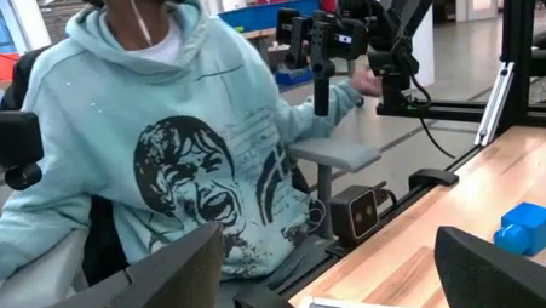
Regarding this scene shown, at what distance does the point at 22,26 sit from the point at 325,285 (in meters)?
4.29

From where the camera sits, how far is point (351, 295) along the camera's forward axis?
337 mm

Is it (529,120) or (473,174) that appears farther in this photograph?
(529,120)

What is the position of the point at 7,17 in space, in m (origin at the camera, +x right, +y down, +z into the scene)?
(-2.350, -1.205, 3.674)

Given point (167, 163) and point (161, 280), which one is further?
point (167, 163)

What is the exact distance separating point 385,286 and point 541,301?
296 mm

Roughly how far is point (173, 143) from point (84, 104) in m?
0.12

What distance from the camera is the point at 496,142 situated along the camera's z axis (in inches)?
23.92

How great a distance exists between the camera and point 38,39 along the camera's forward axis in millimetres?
3804

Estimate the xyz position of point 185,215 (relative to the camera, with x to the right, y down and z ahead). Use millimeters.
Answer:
(-122, 87, 560)

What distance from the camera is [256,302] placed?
33.8 centimetres

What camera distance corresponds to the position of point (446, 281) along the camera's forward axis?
0.315 ft

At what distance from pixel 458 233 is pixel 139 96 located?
51.8 centimetres

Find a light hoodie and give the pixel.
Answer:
(173, 160)

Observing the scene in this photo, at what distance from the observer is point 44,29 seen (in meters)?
3.81

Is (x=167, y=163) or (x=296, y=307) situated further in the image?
(x=167, y=163)

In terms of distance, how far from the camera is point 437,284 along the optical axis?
329 mm

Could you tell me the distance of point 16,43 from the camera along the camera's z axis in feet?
12.24
